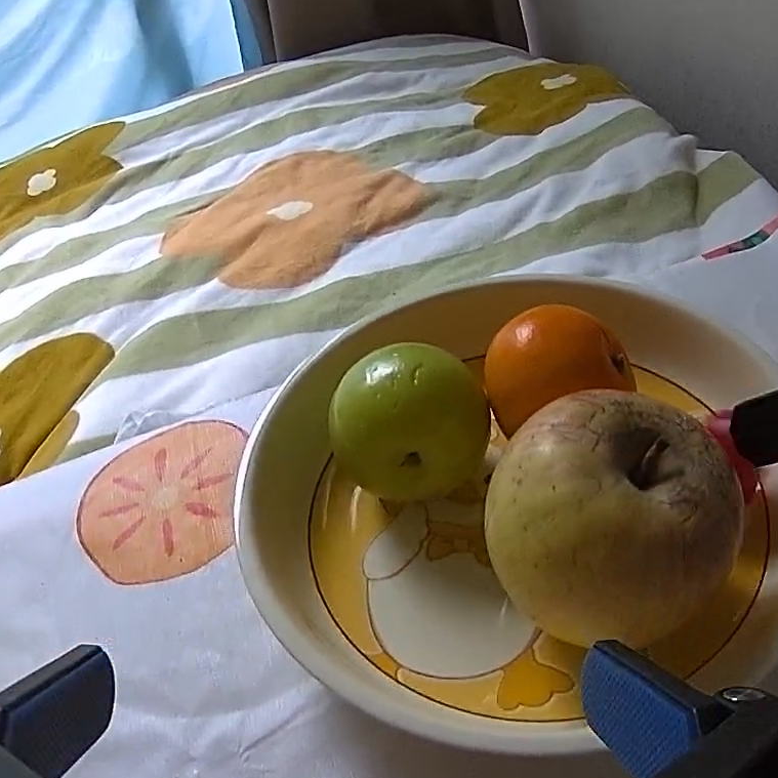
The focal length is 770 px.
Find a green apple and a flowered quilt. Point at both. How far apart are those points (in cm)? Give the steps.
Green apple: at (408, 422), depth ≈ 24.4 cm
Flowered quilt: at (152, 265), depth ≈ 78.6 cm
Difference across the image ≈ 31.3 cm
Depth difference = 78.6 − 24.4 = 54.2 cm
Straight-line distance = √(difference across the image² + depth difference²) = √(31.3² + 54.2²) = 62.6 cm
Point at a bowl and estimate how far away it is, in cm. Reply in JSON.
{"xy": [391, 608], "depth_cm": 24.7}
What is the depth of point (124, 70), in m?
1.32
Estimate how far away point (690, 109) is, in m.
0.96
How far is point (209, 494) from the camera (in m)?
0.30
